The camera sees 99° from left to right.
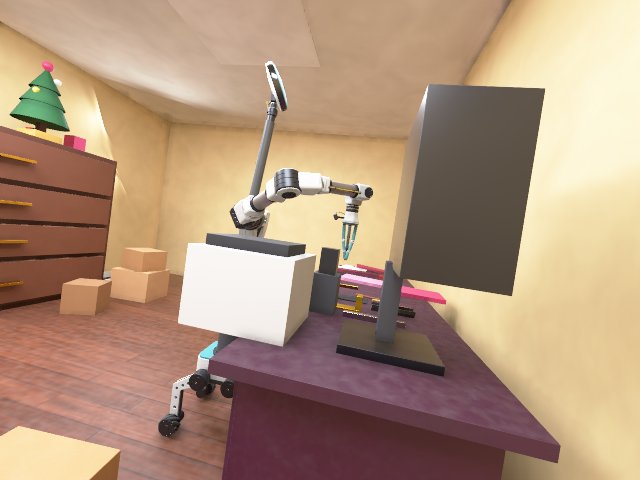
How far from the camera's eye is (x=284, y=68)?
2.86 meters

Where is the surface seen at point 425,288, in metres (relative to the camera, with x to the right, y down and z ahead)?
(1.159, 0.533, 2.989)

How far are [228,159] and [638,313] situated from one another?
511.7cm

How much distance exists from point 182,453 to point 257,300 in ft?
3.48

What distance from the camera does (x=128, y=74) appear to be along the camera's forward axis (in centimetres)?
347.1

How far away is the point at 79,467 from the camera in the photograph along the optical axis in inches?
25.17

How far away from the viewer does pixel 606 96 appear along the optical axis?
865 mm

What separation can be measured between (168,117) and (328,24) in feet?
12.73

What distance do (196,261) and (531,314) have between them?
127.9 cm

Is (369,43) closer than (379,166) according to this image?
Yes

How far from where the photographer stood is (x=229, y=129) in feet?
15.98

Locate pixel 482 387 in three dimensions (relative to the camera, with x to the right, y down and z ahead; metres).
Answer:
(0.455, 0.413, 0.763)

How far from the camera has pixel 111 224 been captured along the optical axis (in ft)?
13.82

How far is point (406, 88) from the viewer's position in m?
2.91

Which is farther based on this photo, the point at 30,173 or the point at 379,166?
the point at 379,166

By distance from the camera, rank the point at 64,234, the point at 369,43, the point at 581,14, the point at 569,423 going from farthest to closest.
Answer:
the point at 64,234, the point at 369,43, the point at 581,14, the point at 569,423

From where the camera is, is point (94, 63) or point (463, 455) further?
point (94, 63)

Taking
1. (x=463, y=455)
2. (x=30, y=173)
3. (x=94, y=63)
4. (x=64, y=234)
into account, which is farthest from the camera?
(x=94, y=63)

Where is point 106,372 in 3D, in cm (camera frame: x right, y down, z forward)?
(-145.3, 90.2, 185.2)

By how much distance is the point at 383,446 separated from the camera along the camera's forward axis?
716 millimetres

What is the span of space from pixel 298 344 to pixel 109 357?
1979mm

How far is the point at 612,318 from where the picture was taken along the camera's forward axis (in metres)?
0.73

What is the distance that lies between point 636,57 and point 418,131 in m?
0.68
